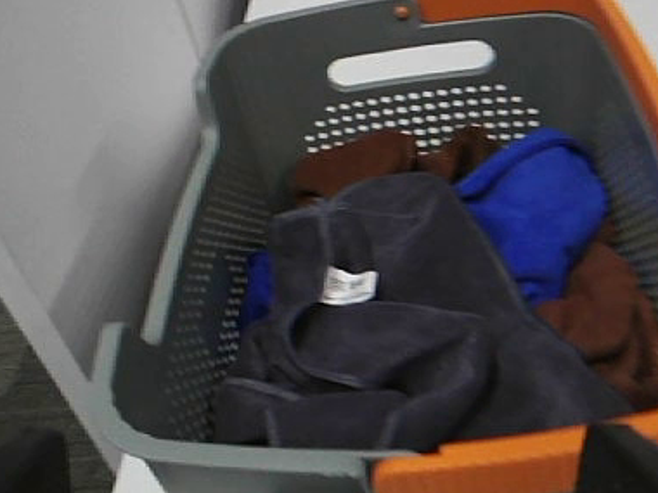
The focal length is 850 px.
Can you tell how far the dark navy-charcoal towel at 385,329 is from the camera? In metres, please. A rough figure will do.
~0.45 metres
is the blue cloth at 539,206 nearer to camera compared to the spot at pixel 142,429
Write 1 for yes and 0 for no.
0
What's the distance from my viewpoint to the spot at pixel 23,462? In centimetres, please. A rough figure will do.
~10 centimetres
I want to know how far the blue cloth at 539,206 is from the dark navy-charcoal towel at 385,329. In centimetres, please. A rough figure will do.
~16 centimetres
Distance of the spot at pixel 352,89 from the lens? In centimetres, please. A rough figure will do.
~63 centimetres
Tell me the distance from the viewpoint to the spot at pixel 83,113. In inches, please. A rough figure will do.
~26 inches
